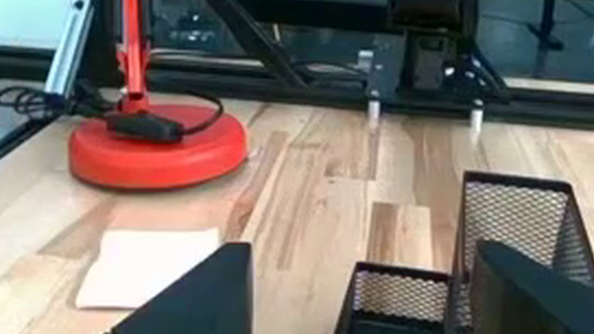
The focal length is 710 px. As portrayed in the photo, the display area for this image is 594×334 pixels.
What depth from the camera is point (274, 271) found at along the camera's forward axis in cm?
46.2

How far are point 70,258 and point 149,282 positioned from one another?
0.066m

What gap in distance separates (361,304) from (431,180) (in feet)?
0.660

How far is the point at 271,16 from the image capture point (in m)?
1.096

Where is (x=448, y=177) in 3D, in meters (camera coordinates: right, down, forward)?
(0.132, 0.009, 0.612)

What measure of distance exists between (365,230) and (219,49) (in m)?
0.426

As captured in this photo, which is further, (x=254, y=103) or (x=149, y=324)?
(x=254, y=103)

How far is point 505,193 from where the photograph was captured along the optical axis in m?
0.356

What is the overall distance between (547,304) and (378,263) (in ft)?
1.310

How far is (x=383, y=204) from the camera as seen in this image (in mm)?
561

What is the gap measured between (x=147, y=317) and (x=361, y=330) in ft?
1.121

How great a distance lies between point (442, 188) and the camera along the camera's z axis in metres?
0.592

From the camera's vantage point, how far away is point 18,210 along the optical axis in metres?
0.521

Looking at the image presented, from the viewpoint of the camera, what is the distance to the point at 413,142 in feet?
2.248

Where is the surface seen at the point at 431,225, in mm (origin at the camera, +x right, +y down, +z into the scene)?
(101, 44, 530)

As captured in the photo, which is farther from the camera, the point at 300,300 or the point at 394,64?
the point at 394,64

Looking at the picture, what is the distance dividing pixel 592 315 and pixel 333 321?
1.129 feet

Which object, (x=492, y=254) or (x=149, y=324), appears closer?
(x=149, y=324)

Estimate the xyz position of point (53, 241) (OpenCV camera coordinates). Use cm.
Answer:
(-16.5, 5.0, 48.3)

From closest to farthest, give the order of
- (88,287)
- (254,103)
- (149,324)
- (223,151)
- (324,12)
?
(149,324) → (88,287) → (223,151) → (254,103) → (324,12)

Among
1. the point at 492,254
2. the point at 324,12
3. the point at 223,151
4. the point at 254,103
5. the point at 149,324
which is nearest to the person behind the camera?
the point at 149,324

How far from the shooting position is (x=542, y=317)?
80 mm

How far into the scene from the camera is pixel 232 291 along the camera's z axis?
0.086 m
